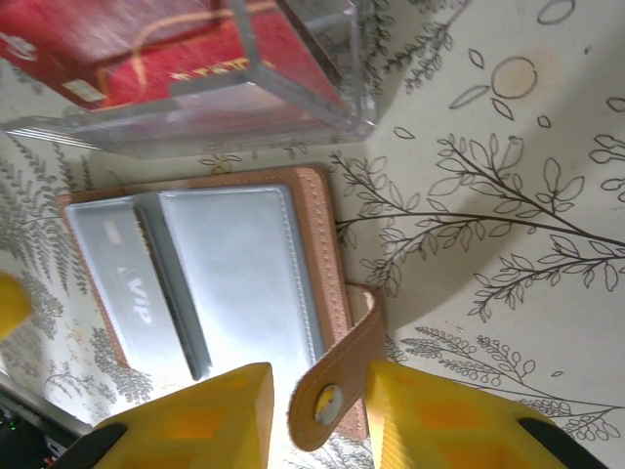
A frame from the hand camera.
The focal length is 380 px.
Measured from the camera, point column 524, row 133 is 3.4 in away.
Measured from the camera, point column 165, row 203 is 5.7 in away.
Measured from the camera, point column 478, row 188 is 3.8 in away.
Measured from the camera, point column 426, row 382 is 3.0 in away.
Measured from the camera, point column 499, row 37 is 3.3 in away.
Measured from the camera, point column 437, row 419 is 2.8 in away.
